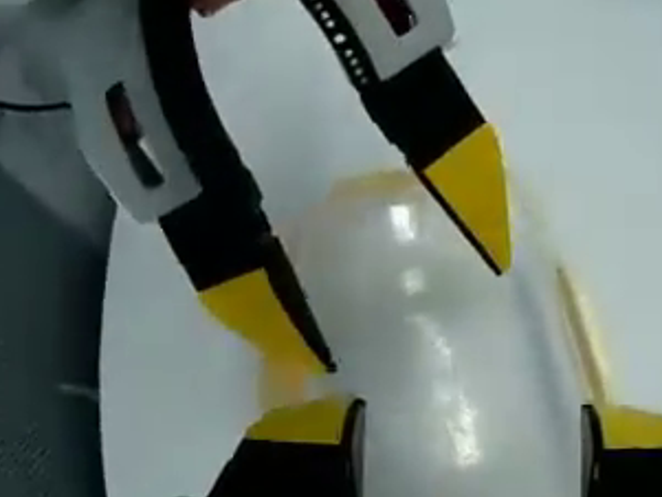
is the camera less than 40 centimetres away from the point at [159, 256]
yep
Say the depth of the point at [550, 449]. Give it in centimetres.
Looks like 18.7 centimetres.
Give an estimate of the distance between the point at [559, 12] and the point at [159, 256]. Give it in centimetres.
Roughly 38.0 centimetres.
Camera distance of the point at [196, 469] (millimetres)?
224 millimetres or so.
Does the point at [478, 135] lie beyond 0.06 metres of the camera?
yep
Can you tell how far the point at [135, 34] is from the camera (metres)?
That's 0.093 metres.
